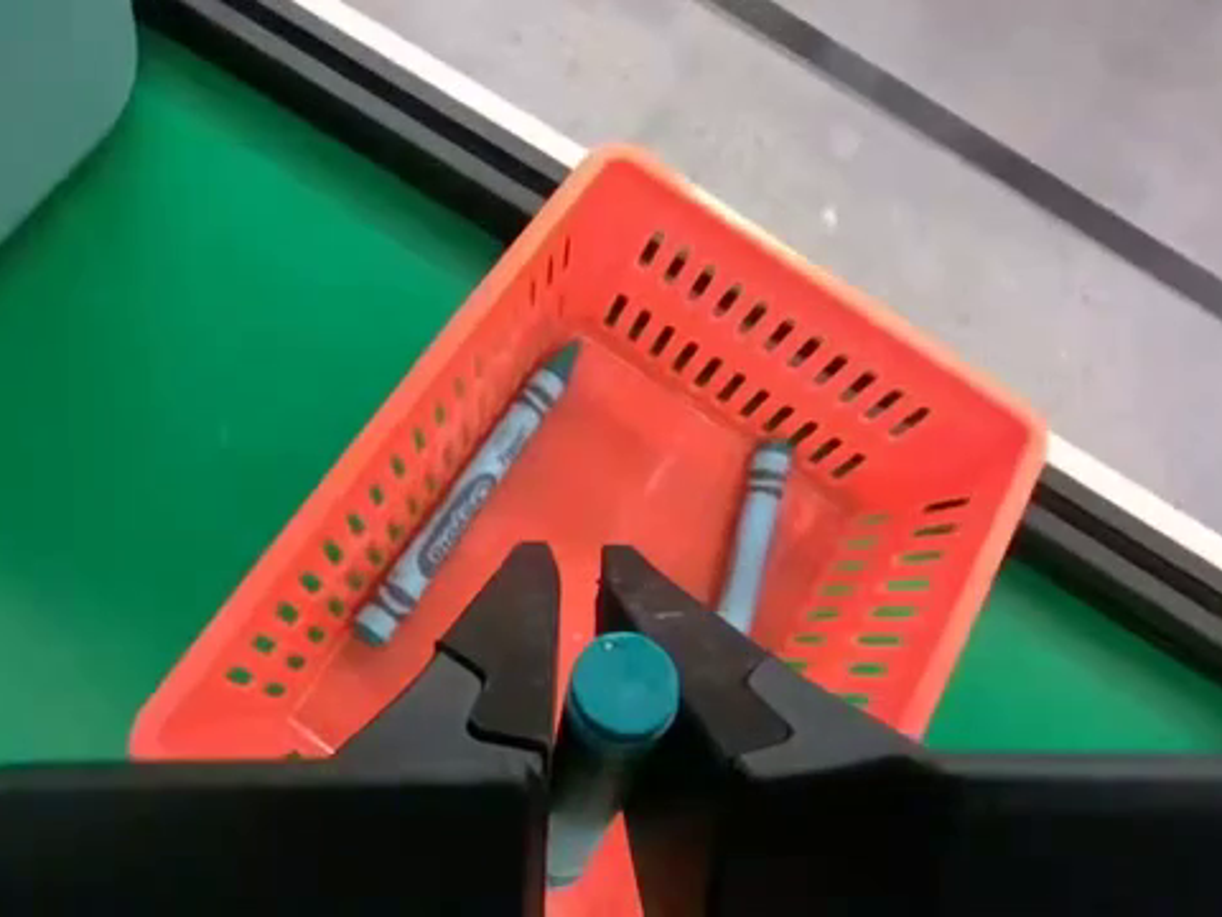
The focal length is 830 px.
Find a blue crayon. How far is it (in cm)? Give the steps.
Location: (395, 599)
Endpoints: (363, 641), (577, 343)
Size in the image = sqrt((577 - 363)^2 + (641 - 343)^2) = 367 px
True size ≈ 8.9 cm
Depth = focal length * true size / size in the image = 830 * 8.9 / 367 = 20.1 cm
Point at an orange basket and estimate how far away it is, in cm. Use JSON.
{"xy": [739, 355], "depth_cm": 19.8}
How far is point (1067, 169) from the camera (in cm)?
137.2
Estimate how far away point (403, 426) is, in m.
0.15
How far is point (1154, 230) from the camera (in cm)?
135.4
